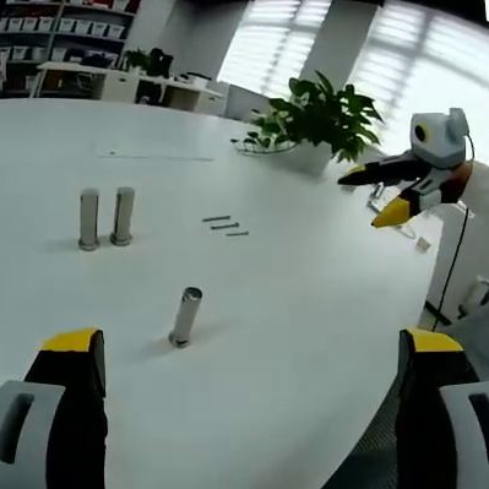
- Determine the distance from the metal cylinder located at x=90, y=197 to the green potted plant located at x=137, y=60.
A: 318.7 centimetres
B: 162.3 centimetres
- A
